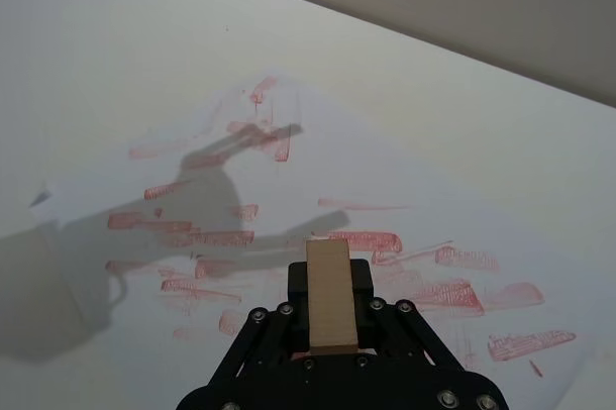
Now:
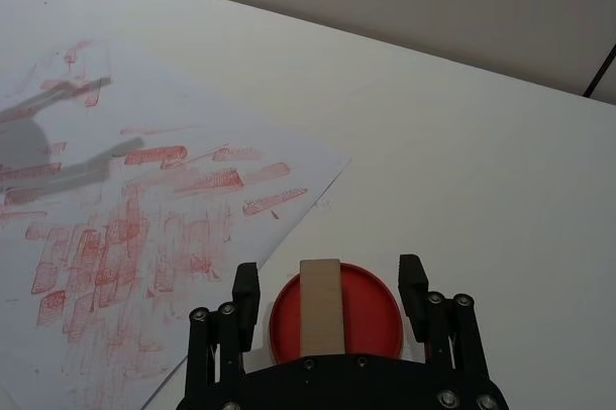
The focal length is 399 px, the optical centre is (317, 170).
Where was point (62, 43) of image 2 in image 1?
[246, 78]
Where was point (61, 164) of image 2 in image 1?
[254, 233]
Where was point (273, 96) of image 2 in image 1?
[502, 180]
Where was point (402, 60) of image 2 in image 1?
out of view
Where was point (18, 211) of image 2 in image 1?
[210, 291]
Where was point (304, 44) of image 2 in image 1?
[531, 112]
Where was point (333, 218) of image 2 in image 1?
out of view
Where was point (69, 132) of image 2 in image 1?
[260, 192]
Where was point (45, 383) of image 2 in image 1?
out of view
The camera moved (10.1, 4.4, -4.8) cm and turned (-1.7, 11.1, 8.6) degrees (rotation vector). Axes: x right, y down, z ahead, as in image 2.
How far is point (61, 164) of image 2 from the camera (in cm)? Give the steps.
Same point in image 1: (254, 233)
Lens distortion: small
With the camera's turn undone = (254, 233) rotated by (1.7, -11.1, -8.6) degrees = (182, 239)
Shift in x = 182 - 61 = 121 px
Pixels from centre = 182 - 317 = -135 px
Depth = (focal length · move right - pixels from centre · move ahead) / shift = (399 · 10.1 - (-135) · (-4.8)) / 121 = (4029.9 - 648) / 121 = 3381.9 / 121 = 27.9 cm
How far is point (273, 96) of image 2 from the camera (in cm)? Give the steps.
Same point in image 1: (502, 180)
Lens distortion: small
With the camera's turn undone = (502, 180) rotated by (1.7, -11.1, -8.6) degrees = (414, 147)
Shift in x = 414 - 273 = 141 px
Pixels from centre = 414 - 317 = 97 px
Depth = (focal length · move right - pixels from centre · move ahead) / shift = (399 · 10.1 - 97 · (-4.8)) / 141 = (4029.9 - (-465.6)) / 141 = 4495.5 / 141 = 31.9 cm
